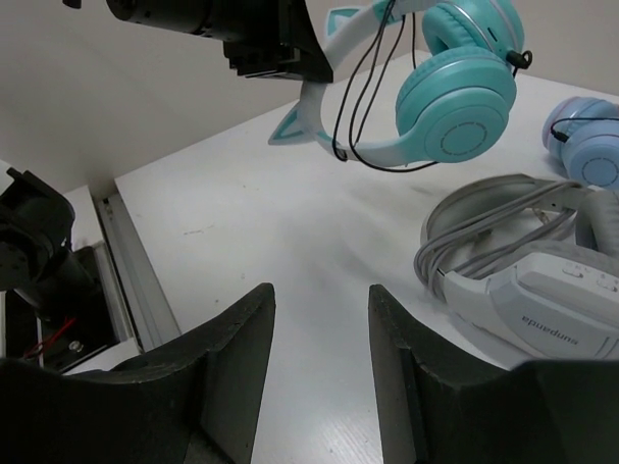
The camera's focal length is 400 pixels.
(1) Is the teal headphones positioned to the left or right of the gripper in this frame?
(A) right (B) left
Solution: A
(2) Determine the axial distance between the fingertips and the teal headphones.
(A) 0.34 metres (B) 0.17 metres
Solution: B
